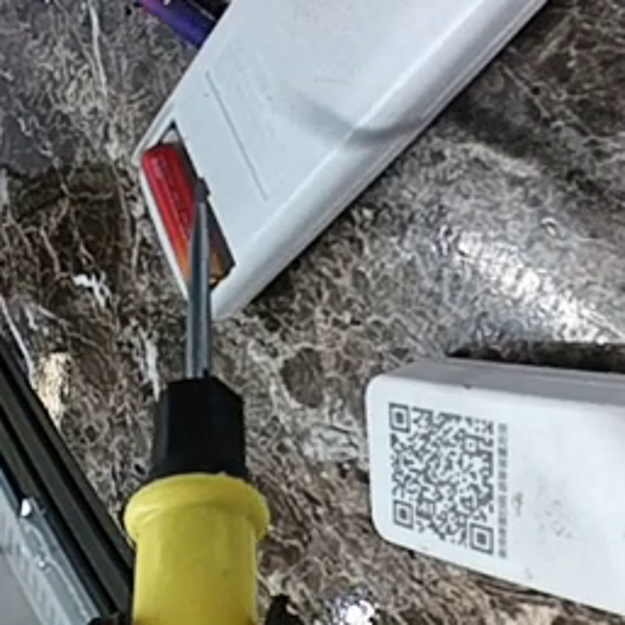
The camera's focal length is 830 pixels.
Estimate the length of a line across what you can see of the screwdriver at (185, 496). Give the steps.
Physical size ≈ 1.6 cm
Endpoints: (134, 496), (258, 496)
Apparent size = 258 - 134 = 124 px
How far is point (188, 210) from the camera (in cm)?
21.4
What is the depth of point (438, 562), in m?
0.171
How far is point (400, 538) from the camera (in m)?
0.151
